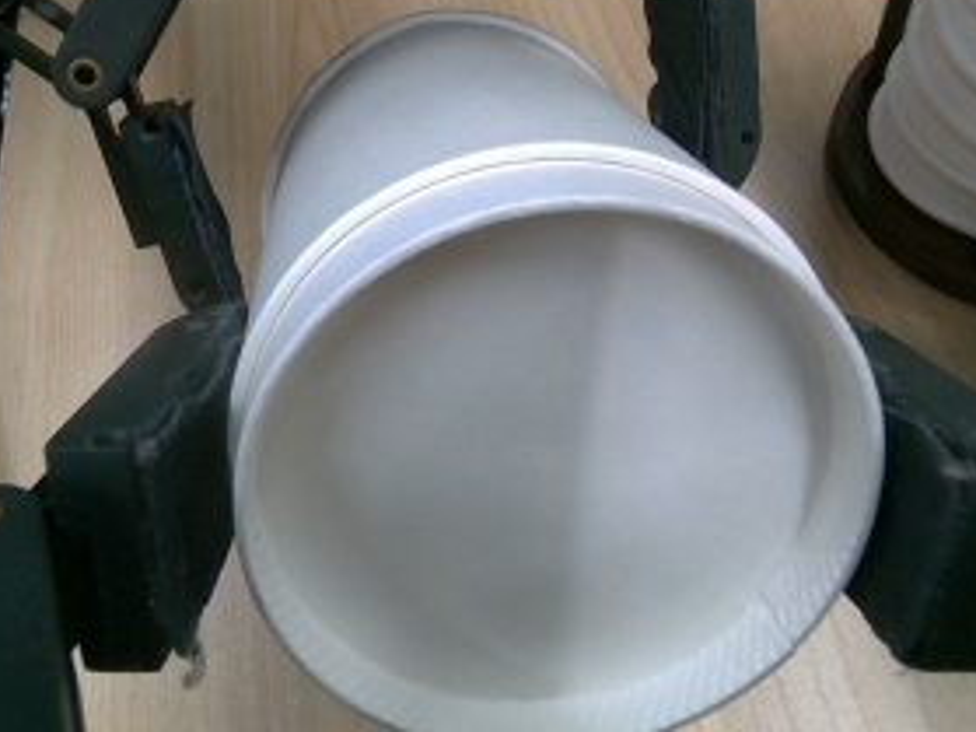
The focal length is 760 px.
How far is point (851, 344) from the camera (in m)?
0.067
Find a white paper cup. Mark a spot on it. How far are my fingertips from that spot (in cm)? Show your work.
Where the fingertips would meet: pixel (506, 355), depth ≈ 11.2 cm
White paper cup: pixel (557, 415), depth ≈ 7.0 cm
Forward = object depth − fingertip depth = 7.0 − 11.2 = -4.2 cm
Right of the fingertips ≈ 0.1 cm
Down from the fingertips ≈ 0.3 cm
Straight-line distance = √(forward² + right² + down²) = √((-4.2)² + 0.1² + 0.3²) = 4.2 cm
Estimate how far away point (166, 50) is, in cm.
30.4
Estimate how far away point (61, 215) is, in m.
0.271
